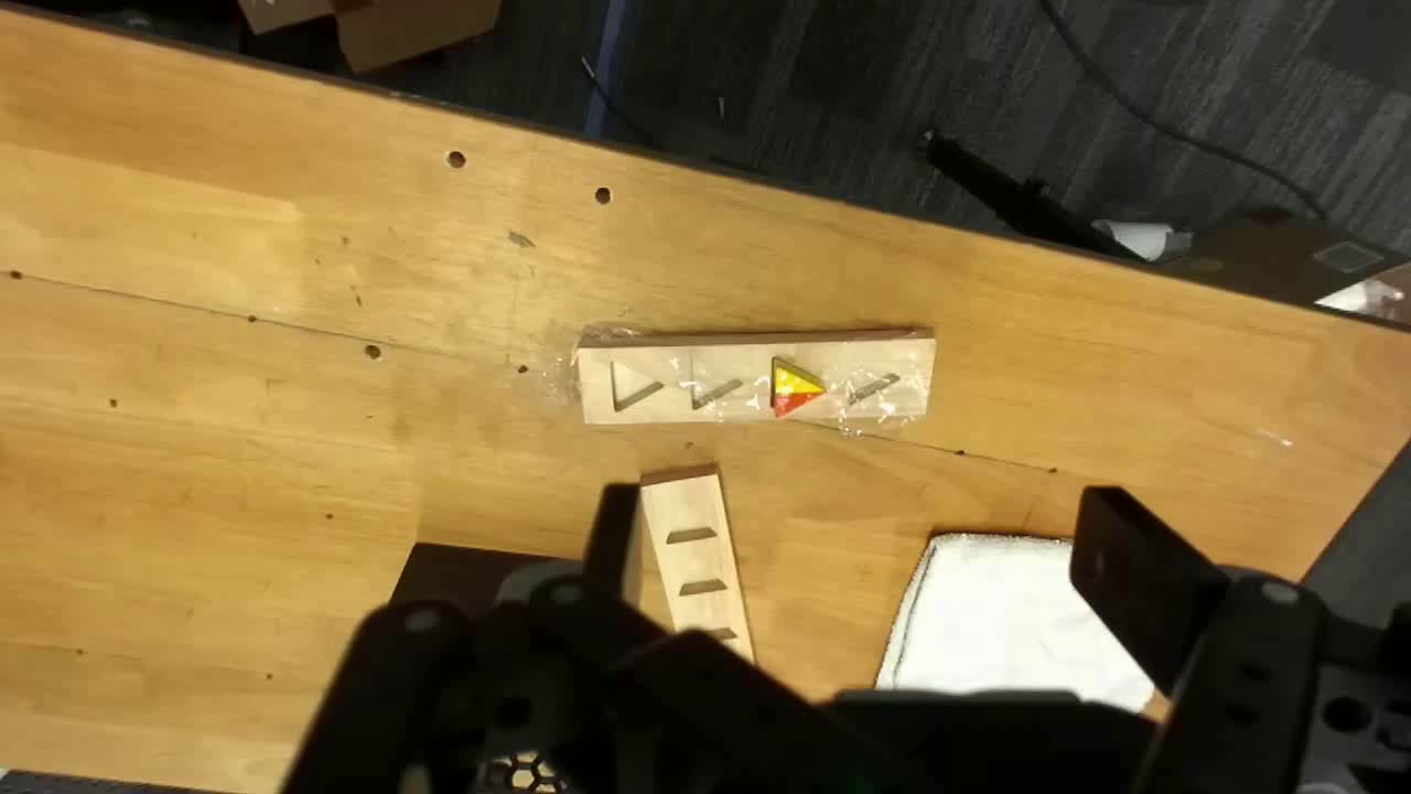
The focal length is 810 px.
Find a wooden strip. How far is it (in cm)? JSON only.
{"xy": [684, 500], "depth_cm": 53.6}
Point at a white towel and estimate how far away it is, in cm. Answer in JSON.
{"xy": [997, 630], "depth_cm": 61.1}
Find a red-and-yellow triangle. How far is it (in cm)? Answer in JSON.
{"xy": [796, 384], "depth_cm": 48.0}
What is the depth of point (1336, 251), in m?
1.254
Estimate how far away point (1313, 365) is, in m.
0.517
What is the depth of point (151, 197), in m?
0.440
